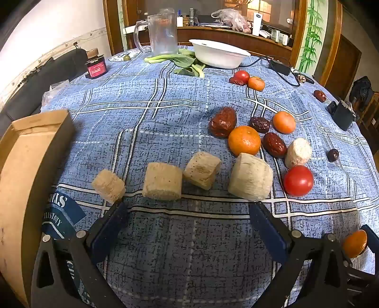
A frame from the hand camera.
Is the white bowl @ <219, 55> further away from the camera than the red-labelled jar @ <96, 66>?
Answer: nope
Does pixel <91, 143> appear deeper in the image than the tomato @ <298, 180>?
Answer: yep
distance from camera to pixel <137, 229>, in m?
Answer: 0.098 m
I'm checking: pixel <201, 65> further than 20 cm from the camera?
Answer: yep
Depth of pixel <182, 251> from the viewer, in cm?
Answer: 9.0 cm
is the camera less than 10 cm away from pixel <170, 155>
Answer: nope
